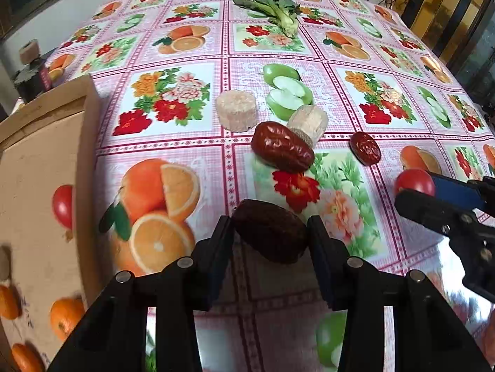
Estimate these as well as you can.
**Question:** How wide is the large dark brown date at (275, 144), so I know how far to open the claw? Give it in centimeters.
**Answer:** 2.7 centimetres

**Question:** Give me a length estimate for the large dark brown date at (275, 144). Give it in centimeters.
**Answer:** 4.6 centimetres

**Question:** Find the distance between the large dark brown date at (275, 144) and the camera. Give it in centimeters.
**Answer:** 14.2 centimetres

